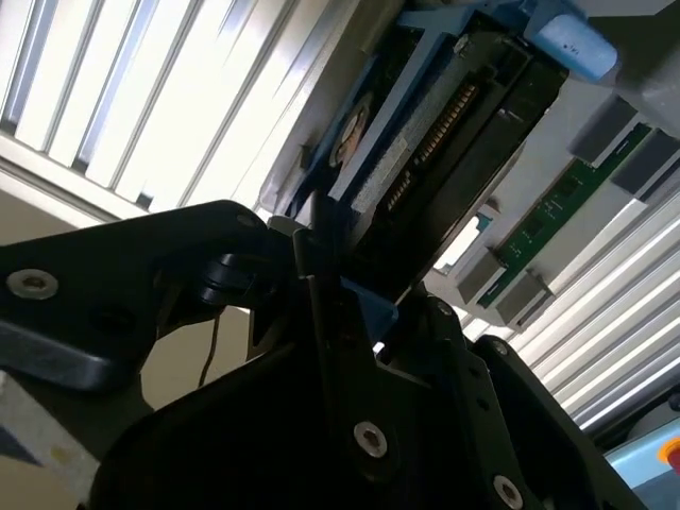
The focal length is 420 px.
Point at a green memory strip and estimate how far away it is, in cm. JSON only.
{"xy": [581, 180], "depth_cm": 24.2}
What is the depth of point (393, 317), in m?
0.12
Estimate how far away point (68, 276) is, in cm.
7.3
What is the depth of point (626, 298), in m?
0.31
